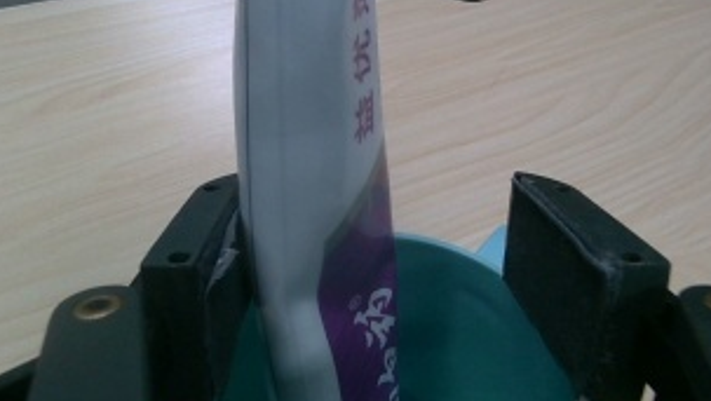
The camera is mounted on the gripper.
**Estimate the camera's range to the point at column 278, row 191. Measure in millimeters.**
75

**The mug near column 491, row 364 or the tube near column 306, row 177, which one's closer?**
tube

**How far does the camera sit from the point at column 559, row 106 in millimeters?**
325

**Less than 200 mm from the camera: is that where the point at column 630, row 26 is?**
No.

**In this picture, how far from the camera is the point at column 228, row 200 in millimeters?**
87

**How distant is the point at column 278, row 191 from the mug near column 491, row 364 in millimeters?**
82

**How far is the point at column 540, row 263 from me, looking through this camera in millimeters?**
90

